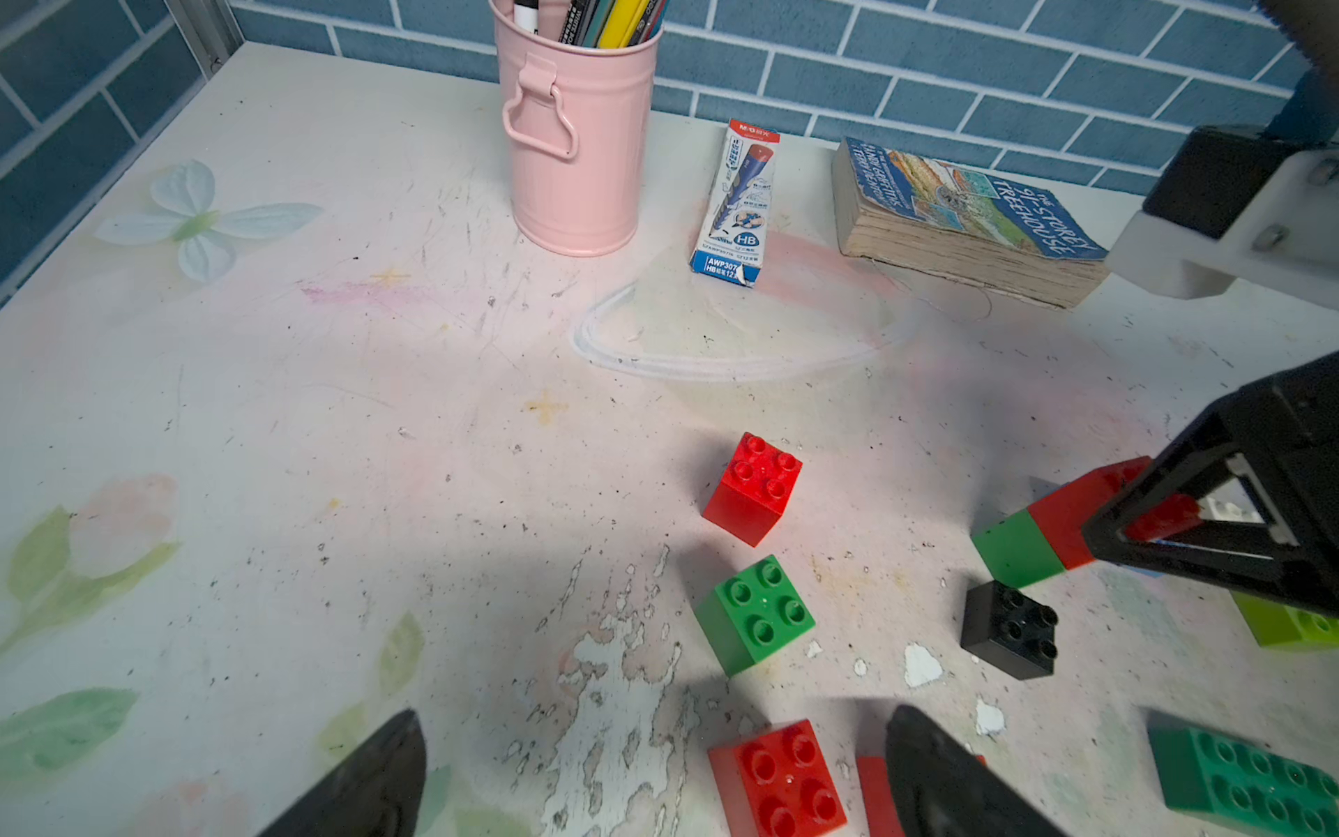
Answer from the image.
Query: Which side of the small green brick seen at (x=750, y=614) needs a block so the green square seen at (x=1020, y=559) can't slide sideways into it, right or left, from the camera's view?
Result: right
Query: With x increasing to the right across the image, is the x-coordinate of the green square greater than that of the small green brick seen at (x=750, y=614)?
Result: yes
